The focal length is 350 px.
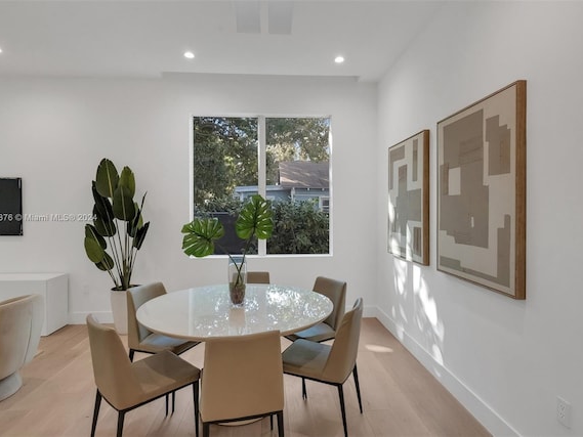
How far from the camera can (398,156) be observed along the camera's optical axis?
3.52 meters

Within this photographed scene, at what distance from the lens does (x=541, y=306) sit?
1705mm

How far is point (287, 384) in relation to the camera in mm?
2686

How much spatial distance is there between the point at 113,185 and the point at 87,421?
2.32 metres

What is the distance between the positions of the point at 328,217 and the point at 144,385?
10.1 feet

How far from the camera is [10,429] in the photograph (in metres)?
2.17

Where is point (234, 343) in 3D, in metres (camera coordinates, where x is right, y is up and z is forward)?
(-0.26, -0.56, 1.55)

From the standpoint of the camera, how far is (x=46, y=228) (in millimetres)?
4131

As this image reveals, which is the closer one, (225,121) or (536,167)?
(536,167)

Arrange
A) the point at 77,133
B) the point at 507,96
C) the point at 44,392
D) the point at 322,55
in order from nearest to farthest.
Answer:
the point at 507,96 → the point at 44,392 → the point at 322,55 → the point at 77,133

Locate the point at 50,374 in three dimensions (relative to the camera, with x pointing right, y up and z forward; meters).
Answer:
(-2.02, -1.30, 2.91)

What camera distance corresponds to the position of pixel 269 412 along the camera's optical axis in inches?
65.9

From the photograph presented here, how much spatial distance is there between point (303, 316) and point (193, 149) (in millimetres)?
3046

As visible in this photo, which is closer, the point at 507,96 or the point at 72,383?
the point at 507,96

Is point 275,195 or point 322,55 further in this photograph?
point 275,195

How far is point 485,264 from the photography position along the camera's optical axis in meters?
2.07

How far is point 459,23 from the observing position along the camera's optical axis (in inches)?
95.5

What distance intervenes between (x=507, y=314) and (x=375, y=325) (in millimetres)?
2228

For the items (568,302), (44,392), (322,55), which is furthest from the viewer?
(322,55)

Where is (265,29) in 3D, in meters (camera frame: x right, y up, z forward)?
(-0.22, 1.65, 3.00)

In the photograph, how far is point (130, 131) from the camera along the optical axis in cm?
415

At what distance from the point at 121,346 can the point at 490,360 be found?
6.90 feet

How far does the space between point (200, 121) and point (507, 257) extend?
3699 millimetres
